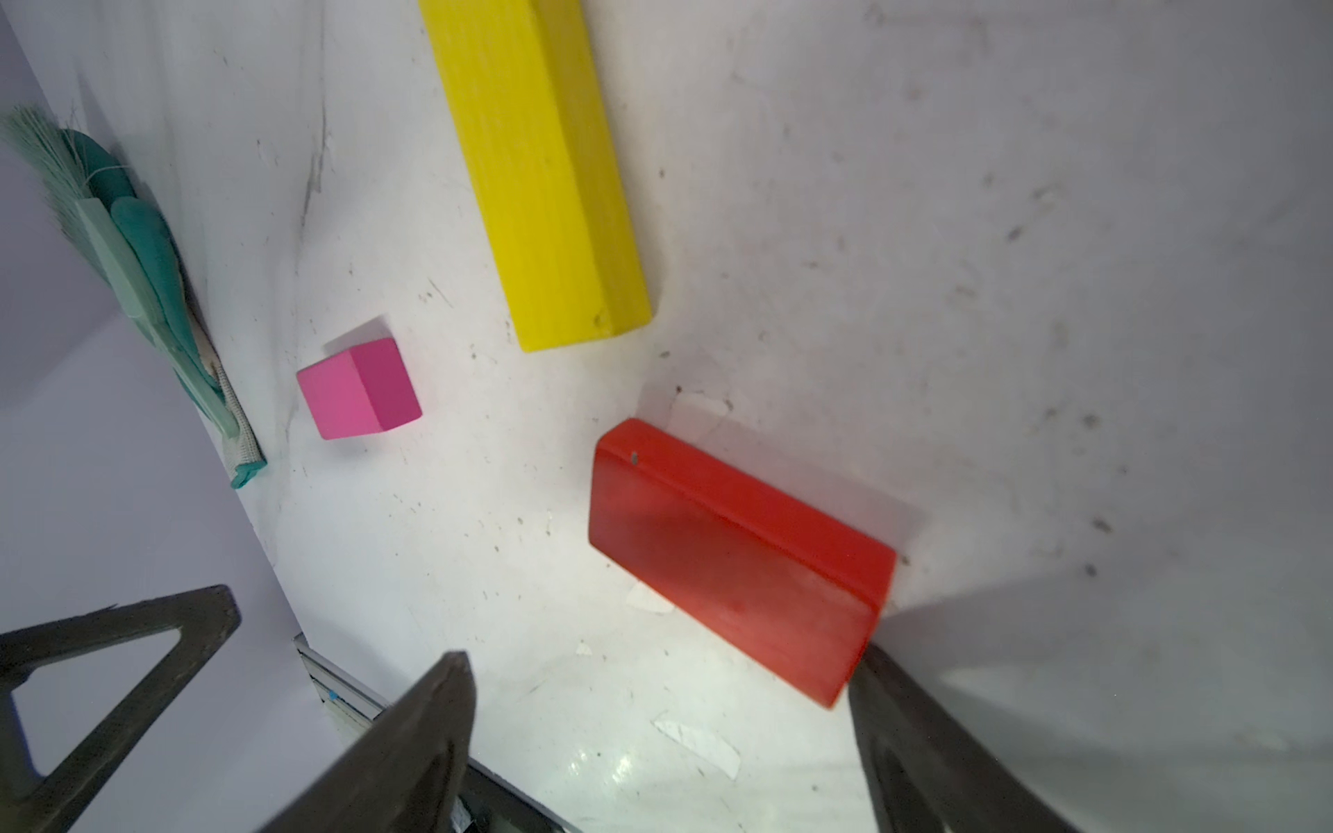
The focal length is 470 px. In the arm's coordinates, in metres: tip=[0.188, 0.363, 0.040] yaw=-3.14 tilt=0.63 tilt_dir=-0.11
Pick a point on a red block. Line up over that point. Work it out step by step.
Red block: pixel (770, 570)
Where the gripper would land: (721, 596)
Offset right in the image: about 0.016 m
Offset up in the image: about 0.026 m
Image right, in the arm's axes = (cos(yaw), sin(yaw)) = (cos(-3.14), sin(-3.14)) = (-1.000, -0.002)
Image up, in the arm's axes = (-sin(yaw), cos(yaw)) = (0.002, -1.000)
Move = offset right * image right + offset up * image up = 0.016 * (-1.000, -0.002) + 0.026 * (0.002, -1.000) = (-0.016, -0.026) m
Target = tip + move = (0.188, 0.363) + (-0.016, -0.026) = (0.172, 0.337) m
Length of the move = sqrt((-0.016)^2 + (-0.026)^2) = 0.031 m
Lined up before the move (within 0.02 m)? 0.031 >= 0.02, so no
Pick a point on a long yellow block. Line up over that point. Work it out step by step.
Long yellow block: pixel (511, 47)
Where the gripper would land: (721, 596)
Offset right in the image: about -0.039 m
Offset up in the image: about 0.106 m
Image right, in the arm's axes = (cos(yaw), sin(yaw)) = (cos(-3.14), sin(-3.14)) = (-1.000, -0.002)
Image up, in the arm's axes = (-sin(yaw), cos(yaw)) = (0.002, -1.000)
Move = offset right * image right + offset up * image up = -0.039 * (-1.000, -0.002) + 0.106 * (0.002, -1.000) = (0.039, -0.106) m
Target = tip + move = (0.188, 0.363) + (0.039, -0.106) = (0.227, 0.257) m
Length of the move = sqrt(0.039^2 + (-0.106)^2) = 0.113 m
Lined up before the move (within 0.02 m)? 0.113 >= 0.02, so no
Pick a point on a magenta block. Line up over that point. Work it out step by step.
Magenta block: pixel (358, 391)
Where the gripper would land: (721, 596)
Offset right in the image: about -0.130 m
Offset up in the image: about 0.027 m
Image right, in the arm's axes = (cos(yaw), sin(yaw)) = (cos(-3.14), sin(-3.14)) = (-1.000, -0.002)
Image up, in the arm's axes = (-sin(yaw), cos(yaw)) = (0.002, -1.000)
Move = offset right * image right + offset up * image up = -0.130 * (-1.000, -0.002) + 0.027 * (0.002, -1.000) = (0.130, -0.027) m
Target = tip + move = (0.188, 0.363) + (0.130, -0.027) = (0.318, 0.336) m
Length of the move = sqrt(0.130^2 + (-0.027)^2) = 0.133 m
Lined up before the move (within 0.02 m)? 0.133 >= 0.02, so no
